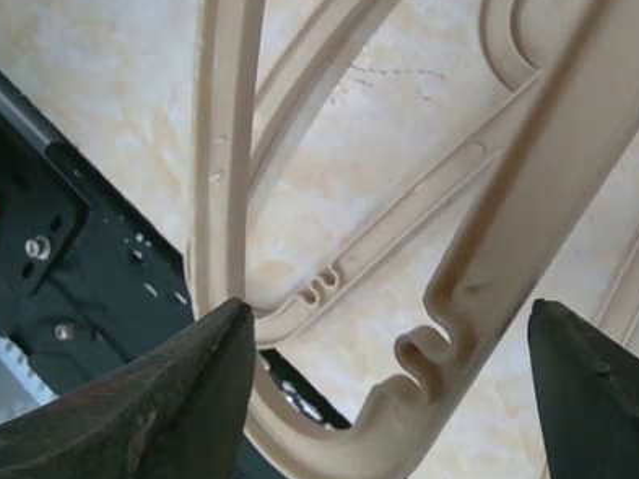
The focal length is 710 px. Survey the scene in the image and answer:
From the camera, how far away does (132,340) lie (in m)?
0.408

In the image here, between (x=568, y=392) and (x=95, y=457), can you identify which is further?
(x=568, y=392)

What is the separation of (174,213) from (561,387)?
11.85 inches

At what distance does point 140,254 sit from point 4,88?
13.7cm

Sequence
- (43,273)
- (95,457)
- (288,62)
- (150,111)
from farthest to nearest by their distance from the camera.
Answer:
(43,273) → (150,111) → (288,62) → (95,457)

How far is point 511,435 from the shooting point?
0.317 metres

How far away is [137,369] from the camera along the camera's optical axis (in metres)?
0.107

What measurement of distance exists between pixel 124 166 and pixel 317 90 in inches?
4.95

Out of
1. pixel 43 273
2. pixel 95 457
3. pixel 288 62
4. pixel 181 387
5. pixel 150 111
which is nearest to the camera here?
pixel 95 457

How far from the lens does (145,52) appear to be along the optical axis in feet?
1.287

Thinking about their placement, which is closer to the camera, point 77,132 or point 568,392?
point 568,392

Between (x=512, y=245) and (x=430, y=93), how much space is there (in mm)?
209

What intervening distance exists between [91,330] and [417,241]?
201 mm

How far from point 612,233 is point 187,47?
23.6cm

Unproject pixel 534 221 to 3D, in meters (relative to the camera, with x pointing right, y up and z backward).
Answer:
(0.038, 0.003, -0.121)

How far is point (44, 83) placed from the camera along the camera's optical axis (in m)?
0.427

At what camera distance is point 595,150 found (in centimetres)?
11.2

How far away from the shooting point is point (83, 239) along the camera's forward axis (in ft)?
1.376

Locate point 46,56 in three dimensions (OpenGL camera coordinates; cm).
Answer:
(-15.5, 10.6, -42.5)

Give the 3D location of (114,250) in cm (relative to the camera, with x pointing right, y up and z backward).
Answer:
(-11.2, -0.6, -41.1)

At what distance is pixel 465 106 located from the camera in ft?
1.027

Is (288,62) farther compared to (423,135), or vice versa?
(288,62)

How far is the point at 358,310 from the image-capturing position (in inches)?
13.67
